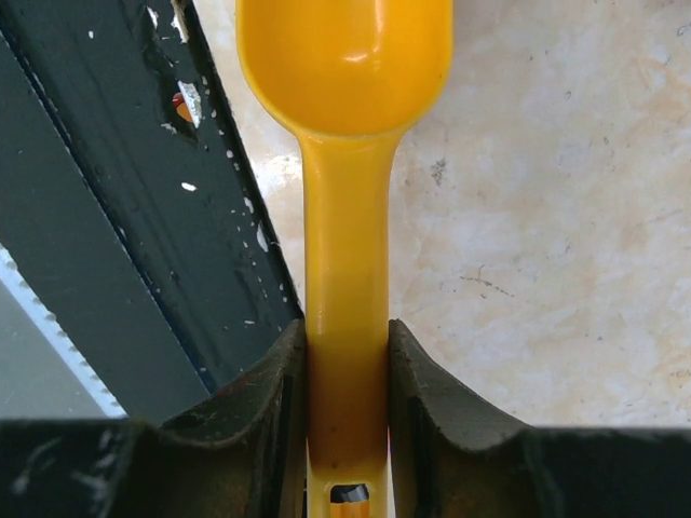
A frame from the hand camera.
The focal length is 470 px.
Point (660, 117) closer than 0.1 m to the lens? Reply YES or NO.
NO.
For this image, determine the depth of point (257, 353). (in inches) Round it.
10 in.
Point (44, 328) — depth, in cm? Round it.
24 cm.
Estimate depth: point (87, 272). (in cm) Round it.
22 cm.
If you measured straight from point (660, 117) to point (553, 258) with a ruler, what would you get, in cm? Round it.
8 cm.
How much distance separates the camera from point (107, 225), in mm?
210 mm.
